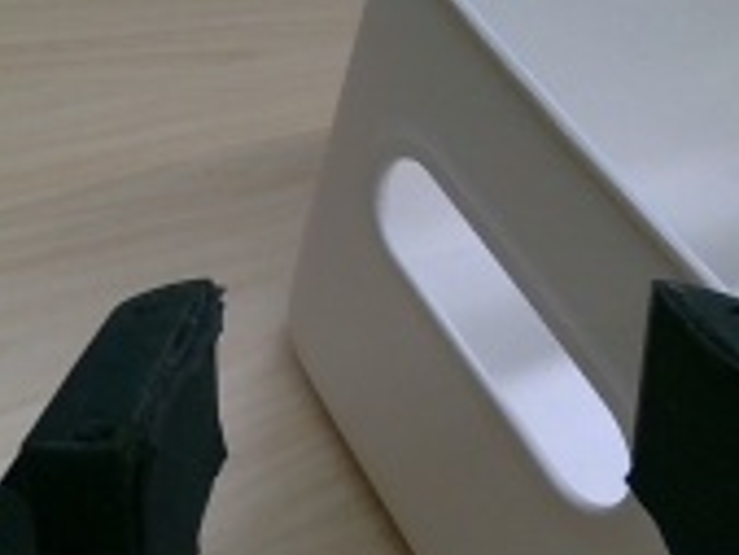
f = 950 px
Who's farther from the camera here, the spot at column 229, row 412 or the spot at column 133, row 146?
(A) the spot at column 229, row 412
(B) the spot at column 133, row 146
(B) the spot at column 133, row 146
What is the depth value of the spot at column 338, row 360?
(A) 25.7 centimeters
(B) 12.6 centimeters
(A) 25.7 centimeters
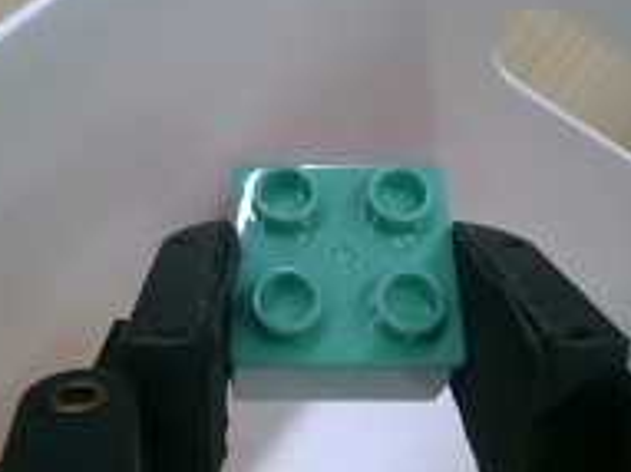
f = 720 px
Who's farther from the camera here, the spot at column 97, row 41 or the spot at column 517, row 272?
(A) the spot at column 97, row 41
(B) the spot at column 517, row 272
(A) the spot at column 97, row 41
What is the depth value of the spot at column 411, row 97?
(A) 22.5 centimeters
(B) 7.1 centimeters
(C) 12.6 centimeters
(A) 22.5 centimeters
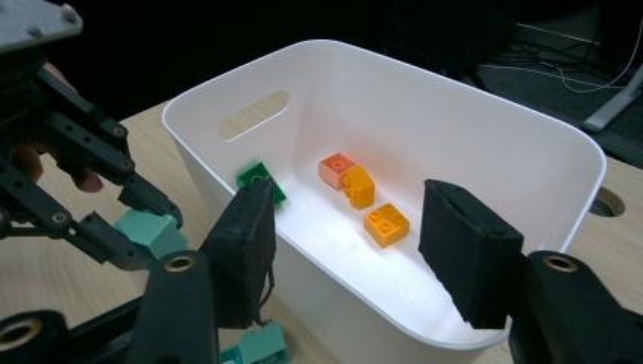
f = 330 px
Who's farther from the camera here, the spot at column 564, row 149 or the spot at column 410, row 223?
(A) the spot at column 410, row 223
(B) the spot at column 564, row 149
(A) the spot at column 410, row 223
What is the depth value of the spot at column 340, row 257?
(A) 31.3 centimeters
(B) 15.0 centimeters
(A) 31.3 centimeters
